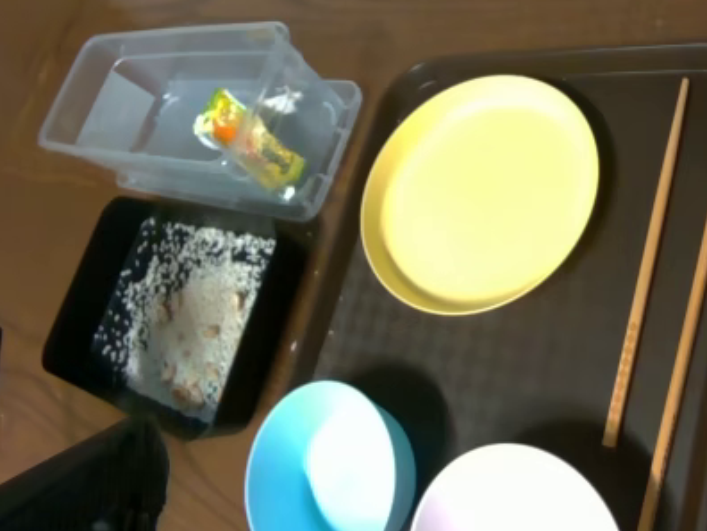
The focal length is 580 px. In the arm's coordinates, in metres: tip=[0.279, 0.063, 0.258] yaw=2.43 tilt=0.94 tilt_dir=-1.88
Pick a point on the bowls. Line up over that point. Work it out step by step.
Bowls: at (447, 503)
Where the gripper would land: (675, 489)
Error right in the picture ≈ -0.119 m
Error up in the picture ≈ -0.008 m
Picture right, in the arm's axes = (cos(yaw), sin(yaw)) = (cos(2.43), sin(2.43)) = (-0.757, 0.653)
Picture up, in the arm's axes = (-sin(yaw), cos(yaw)) = (-0.653, -0.757)
Move = error right * picture right + error up * picture up = -0.119 * (-0.757, 0.653) + (-0.008) * (-0.653, -0.757) = (0.095, -0.072) m
Goal = tip + move = (0.279, 0.063) + (0.095, -0.072) = (0.374, -0.009) m
Distance to move = sqrt(0.095^2 + (-0.072)^2) = 0.119 m
Lined up to begin with (within 0.02 m)? 0.119 >= 0.02, so no
